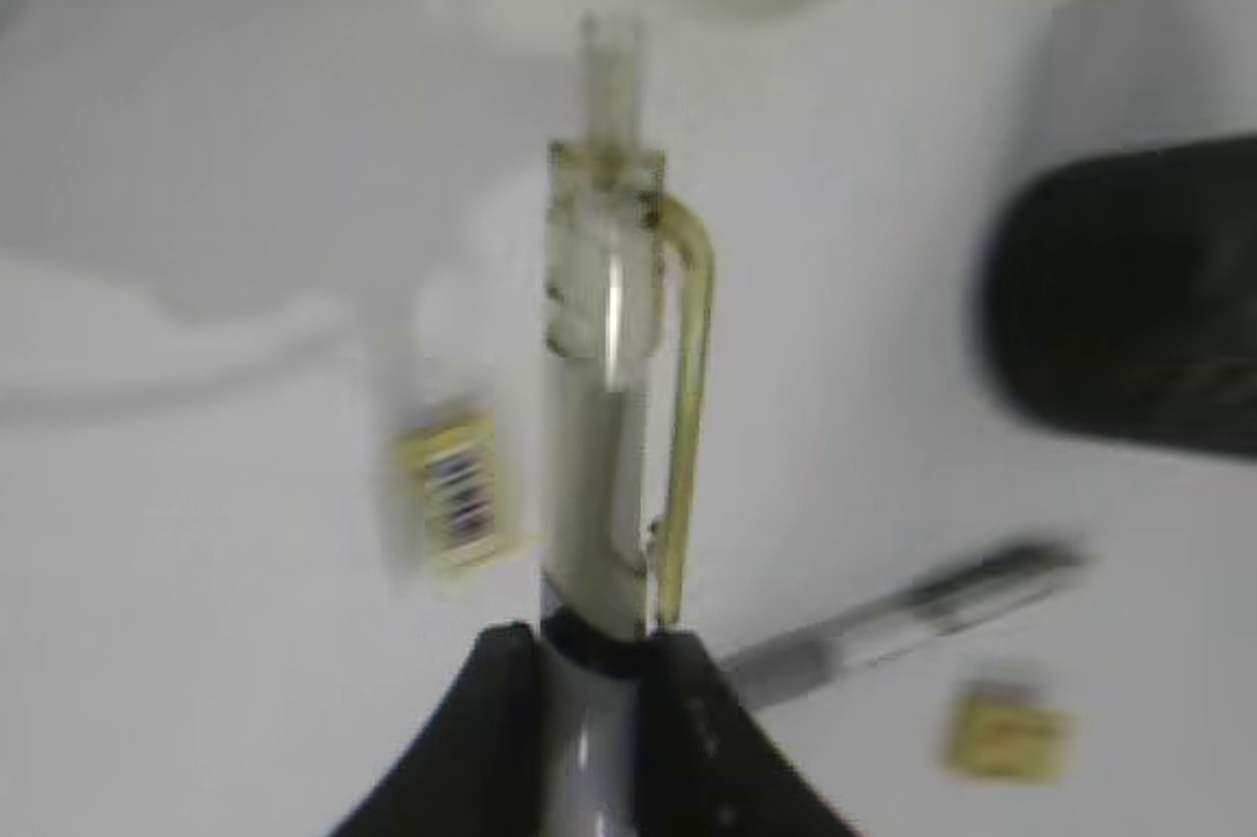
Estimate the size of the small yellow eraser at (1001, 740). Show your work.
Actual span ≈ 3.4 cm
Opposite edges: (952, 729), (1063, 754)
Apparent span = √((1063 − 952)² + (754 − 729)²) = 114 px
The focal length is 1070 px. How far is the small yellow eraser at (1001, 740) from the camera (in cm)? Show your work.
Distance = focal length × actual span / apparent span = 1070 × 3.4 / 114 = 31.9 cm
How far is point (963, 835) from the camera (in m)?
0.32
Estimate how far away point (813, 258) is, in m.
0.28
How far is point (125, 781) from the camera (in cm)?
23.3
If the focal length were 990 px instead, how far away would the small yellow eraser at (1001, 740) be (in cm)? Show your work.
Distance = focal length × actual span / apparent span = 990 × 3.4 / 114 = 29.5 cm
